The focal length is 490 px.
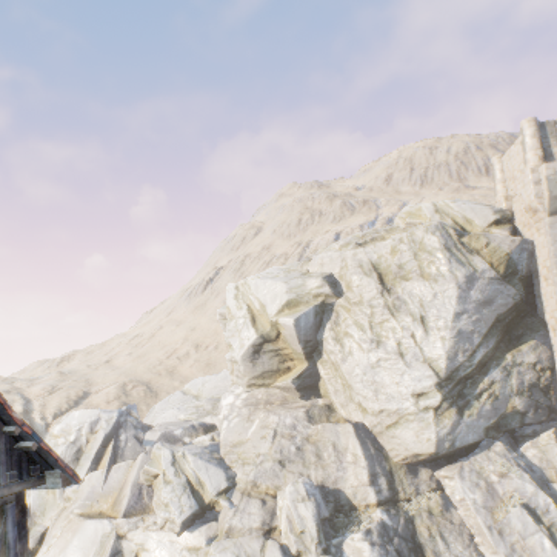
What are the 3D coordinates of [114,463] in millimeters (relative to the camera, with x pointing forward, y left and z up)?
(30080, 10836, -12299)

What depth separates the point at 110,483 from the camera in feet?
94.4

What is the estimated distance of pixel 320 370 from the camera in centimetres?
3344

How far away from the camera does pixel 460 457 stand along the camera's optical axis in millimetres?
29537

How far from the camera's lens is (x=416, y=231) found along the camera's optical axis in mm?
33790

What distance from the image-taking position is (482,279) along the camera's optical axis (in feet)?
103

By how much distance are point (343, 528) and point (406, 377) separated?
9374 mm

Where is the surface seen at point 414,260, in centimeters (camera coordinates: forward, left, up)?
(3284, -829, 82)

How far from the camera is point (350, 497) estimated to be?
26.9m

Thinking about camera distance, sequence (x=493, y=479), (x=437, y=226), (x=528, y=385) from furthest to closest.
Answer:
1. (x=437, y=226)
2. (x=528, y=385)
3. (x=493, y=479)

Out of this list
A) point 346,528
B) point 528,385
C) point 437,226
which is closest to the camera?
point 346,528

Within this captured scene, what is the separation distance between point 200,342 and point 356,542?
4364cm

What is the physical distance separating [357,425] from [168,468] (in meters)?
11.9

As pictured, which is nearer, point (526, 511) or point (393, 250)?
point (526, 511)

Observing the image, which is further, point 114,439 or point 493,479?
point 114,439

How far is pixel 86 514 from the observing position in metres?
26.8

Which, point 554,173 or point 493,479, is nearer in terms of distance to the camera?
point 493,479

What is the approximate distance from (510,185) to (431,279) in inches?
580

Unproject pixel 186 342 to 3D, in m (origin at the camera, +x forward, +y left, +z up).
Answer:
(66.31, 12.83, -9.06)

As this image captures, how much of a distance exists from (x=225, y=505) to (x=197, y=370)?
32.4m

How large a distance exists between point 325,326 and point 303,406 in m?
5.59

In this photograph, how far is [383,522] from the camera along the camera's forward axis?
25.6m

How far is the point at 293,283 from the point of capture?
3527 centimetres
